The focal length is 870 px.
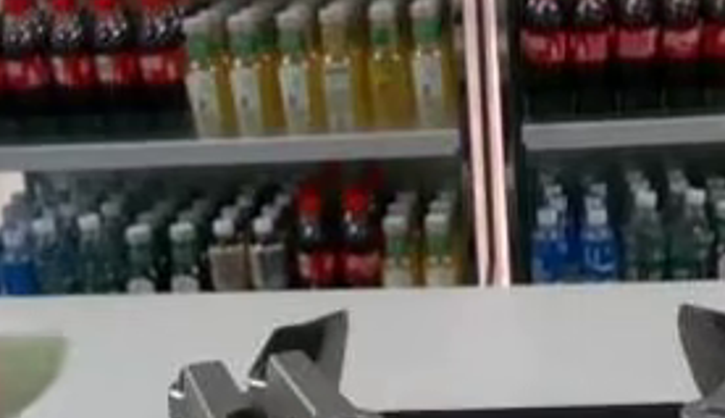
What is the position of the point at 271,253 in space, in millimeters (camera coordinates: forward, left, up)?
(1495, 141, -73)

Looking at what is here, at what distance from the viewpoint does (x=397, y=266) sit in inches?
57.81

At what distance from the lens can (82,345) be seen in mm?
578

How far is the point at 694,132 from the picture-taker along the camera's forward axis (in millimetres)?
1296

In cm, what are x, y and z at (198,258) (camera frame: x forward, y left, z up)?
(154.5, 26.5, -8.3)

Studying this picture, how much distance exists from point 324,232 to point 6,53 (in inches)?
22.43

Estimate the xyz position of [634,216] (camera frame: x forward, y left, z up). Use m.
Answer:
(1.363, -0.441, -0.013)

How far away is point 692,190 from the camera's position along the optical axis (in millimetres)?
1345

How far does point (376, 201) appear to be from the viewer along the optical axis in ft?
5.017

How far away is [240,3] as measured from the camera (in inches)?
61.74

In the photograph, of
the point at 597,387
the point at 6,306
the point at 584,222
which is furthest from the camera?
the point at 584,222

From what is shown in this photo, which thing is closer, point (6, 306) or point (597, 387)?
point (597, 387)

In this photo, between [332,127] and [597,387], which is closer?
[597,387]

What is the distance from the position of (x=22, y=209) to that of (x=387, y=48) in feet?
2.554

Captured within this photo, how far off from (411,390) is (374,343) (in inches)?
2.55

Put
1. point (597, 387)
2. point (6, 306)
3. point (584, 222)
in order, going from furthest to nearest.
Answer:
1. point (584, 222)
2. point (6, 306)
3. point (597, 387)

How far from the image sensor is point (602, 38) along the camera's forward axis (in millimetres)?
1323

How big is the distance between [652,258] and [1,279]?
1.096 meters

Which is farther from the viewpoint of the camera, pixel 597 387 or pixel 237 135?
pixel 237 135

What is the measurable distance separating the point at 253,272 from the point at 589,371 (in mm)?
1083

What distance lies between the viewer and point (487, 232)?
1335mm

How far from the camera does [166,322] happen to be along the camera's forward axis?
0.594 meters

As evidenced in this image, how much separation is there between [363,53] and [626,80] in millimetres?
424
